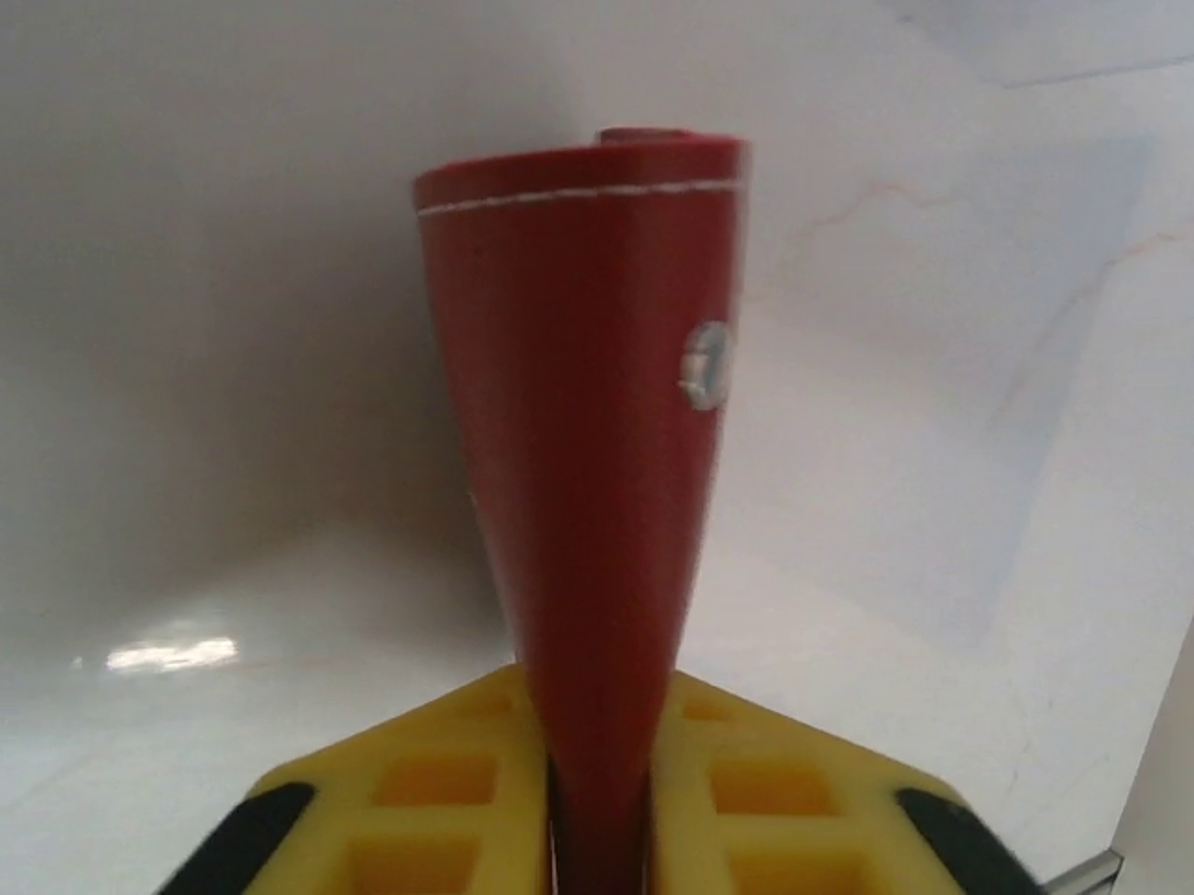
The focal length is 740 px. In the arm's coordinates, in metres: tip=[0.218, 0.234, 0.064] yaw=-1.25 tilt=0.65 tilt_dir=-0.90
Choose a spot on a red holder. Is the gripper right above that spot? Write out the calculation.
Red holder: pixel (588, 429)
Where the gripper would land: (445, 577)
Offset right in the picture ~ -0.015 m, ignoring height (the point only appears right of the landing spot because of the viewpoint)
Offset up in the picture ~ 0.043 m
Picture right, in the arm's axes = (cos(yaw), sin(yaw)) = (cos(-1.25), sin(-1.25)) = (0.315, -0.949)
Picture up, in the arm's axes = (-sin(yaw), cos(yaw)) = (0.949, 0.315)
Move = offset right * picture right + offset up * picture up = -0.015 * (0.315, -0.949) + 0.043 * (0.949, 0.315) = (0.036, 0.028) m
Goal = tip + move = (0.218, 0.234) + (0.036, 0.028) = (0.254, 0.262) m
Length of the move = sqrt(0.036**2 + 0.028**2) = 0.046 m
Lined up (within 0.02 m)? 0.046 >= 0.02, so no
